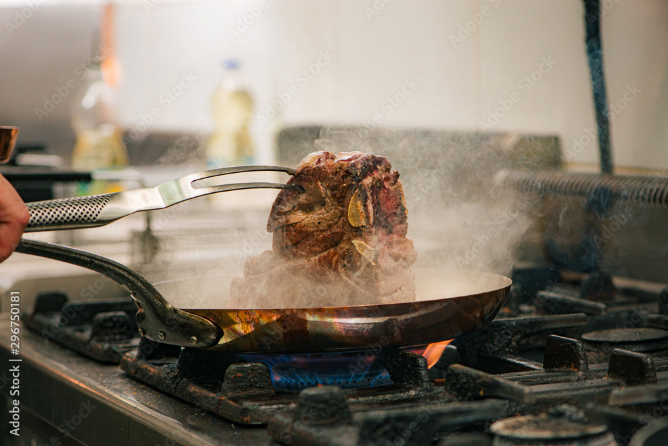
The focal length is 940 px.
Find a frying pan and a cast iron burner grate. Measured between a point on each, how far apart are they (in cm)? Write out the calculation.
Frying pan: at (310, 319), depth ≈ 73.8 cm
Cast iron burner grate: at (256, 384), depth ≈ 76.3 cm
Difference in the image plane ≈ 7.0 cm
Depth difference = 76.3 − 73.8 = 2.5 cm
Distance = √(difference in the image plane² + depth difference²) = √(7.0² + 2.5²) = 7.4 cm
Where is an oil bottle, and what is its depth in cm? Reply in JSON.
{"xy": [230, 120], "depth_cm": 202.0}
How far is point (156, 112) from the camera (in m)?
2.15
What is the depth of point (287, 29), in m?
1.83
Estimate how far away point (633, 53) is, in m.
1.17
